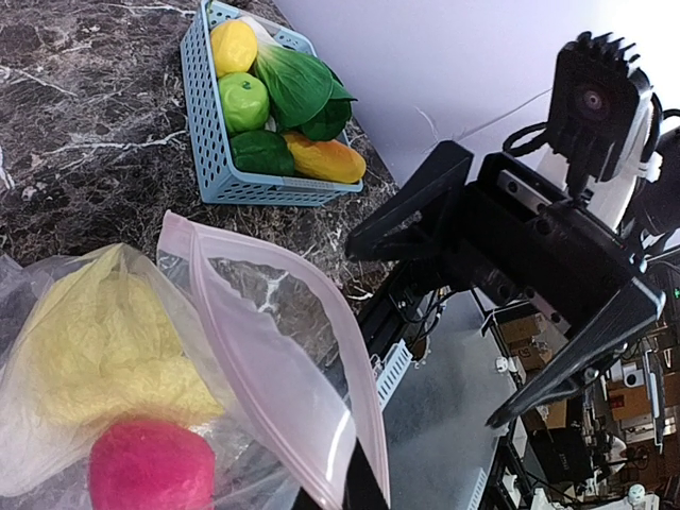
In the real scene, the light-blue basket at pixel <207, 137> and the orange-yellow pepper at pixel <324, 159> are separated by fourteen centimetres, point to point.
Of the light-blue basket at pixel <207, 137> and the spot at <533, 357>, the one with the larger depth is the spot at <533, 357>.
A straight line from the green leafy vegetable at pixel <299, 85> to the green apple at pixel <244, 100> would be six centimetres long.
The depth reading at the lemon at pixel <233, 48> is thirty-seven centimetres.
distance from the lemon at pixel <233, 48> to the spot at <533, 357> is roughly three hundred forty centimetres
